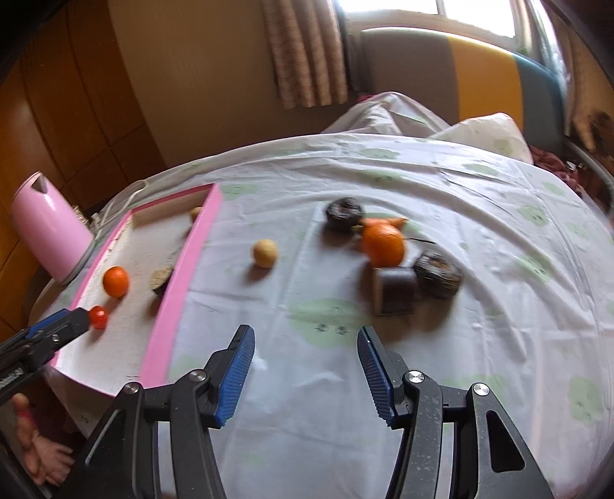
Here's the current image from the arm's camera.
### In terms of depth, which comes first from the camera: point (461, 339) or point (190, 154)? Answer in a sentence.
That would be point (461, 339).

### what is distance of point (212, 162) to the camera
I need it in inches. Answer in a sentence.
That's 16.5 inches.

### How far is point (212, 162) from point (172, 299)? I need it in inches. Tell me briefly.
Approximately 13.5 inches.

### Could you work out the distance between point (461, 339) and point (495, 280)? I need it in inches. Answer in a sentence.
It's about 3.0 inches.

